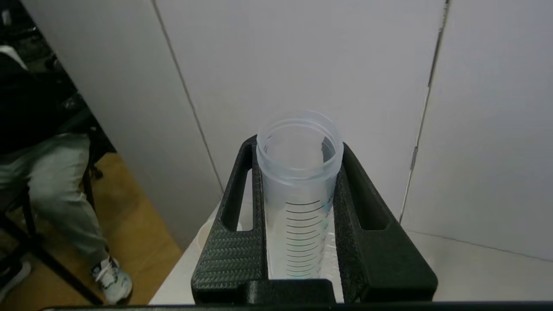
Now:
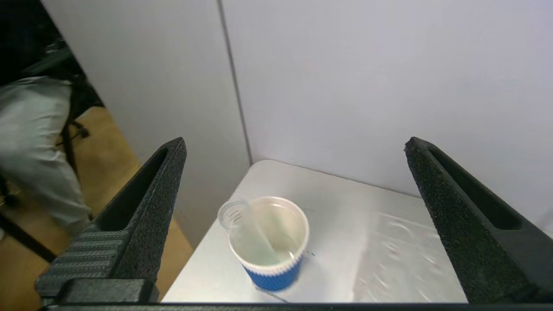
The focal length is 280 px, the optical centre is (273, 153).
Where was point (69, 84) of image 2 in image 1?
[88, 136]
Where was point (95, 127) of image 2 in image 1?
[107, 169]
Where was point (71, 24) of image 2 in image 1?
[100, 108]
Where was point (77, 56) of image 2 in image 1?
[102, 126]
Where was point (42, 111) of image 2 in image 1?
[69, 161]
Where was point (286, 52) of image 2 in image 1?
[232, 130]
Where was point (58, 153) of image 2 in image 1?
[82, 194]
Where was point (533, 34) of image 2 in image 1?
[342, 126]
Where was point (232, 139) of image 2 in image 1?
[211, 180]
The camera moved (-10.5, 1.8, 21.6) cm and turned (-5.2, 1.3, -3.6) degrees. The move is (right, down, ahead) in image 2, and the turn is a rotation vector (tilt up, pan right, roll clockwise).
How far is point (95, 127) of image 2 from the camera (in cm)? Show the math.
Same point in image 1: (107, 169)
Lens distortion: small
With the camera's turn undone = (107, 169) rotated by (5.2, -1.3, 3.6) degrees = (98, 133)
Parallax in y = 133 − 127 = 6 px, too small to triangulate
Depth by eye ≈ 202.6 cm
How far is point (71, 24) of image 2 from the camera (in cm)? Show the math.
Same point in image 1: (100, 108)
Lens distortion: small
With the camera's turn undone = (100, 108) rotated by (5.2, -1.3, 3.6) degrees = (91, 69)
Parallax in y = 69 − 24 = 45 px
Pixels from centre = 69 − 153 = -84 px
Depth = (focal length × move down − pixels from centre × move ahead) ÷ parallax = (280 × 1.8 − (-84) × 21.6) ÷ 45 = (504 − (-1814.4)) ÷ 45 = 2318.4 ÷ 45 = 51.5 cm
